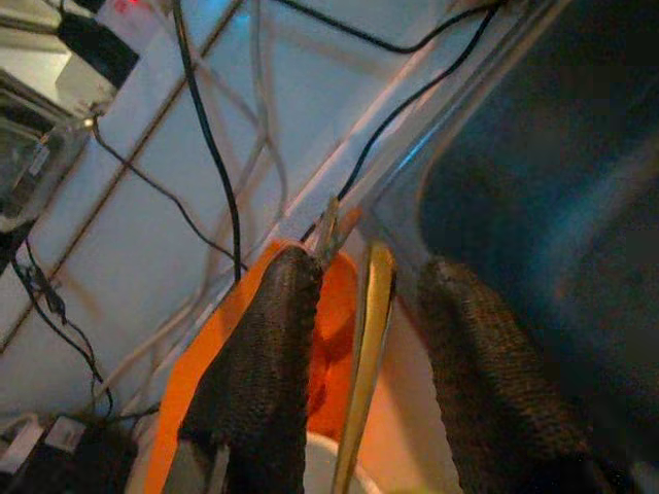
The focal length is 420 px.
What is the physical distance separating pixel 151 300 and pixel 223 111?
240 millimetres

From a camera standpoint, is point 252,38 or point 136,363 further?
point 136,363

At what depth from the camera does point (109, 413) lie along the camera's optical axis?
1.759 ft

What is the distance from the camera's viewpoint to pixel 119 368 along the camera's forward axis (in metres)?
0.51

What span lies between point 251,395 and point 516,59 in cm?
38.3

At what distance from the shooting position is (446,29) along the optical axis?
1.305ft

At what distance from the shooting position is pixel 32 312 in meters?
0.47

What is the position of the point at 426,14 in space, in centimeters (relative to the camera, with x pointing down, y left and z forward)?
(-22.7, -9.1, 39.3)

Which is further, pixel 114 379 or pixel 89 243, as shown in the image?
pixel 114 379

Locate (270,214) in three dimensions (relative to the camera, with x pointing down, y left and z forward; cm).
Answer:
(-4.0, 7.2, 47.3)

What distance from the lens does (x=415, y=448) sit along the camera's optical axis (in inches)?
7.94

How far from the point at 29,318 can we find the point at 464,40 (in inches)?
22.30

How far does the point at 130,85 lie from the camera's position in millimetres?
377

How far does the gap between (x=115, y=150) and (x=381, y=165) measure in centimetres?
26.4

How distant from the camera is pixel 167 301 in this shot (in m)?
0.49

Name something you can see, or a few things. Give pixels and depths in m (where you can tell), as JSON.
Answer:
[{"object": "orange bowl", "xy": [335, 310]}, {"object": "gold spoon handle", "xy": [371, 310], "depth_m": 0.104}]

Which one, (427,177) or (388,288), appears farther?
(427,177)

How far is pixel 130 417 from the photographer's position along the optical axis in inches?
20.52
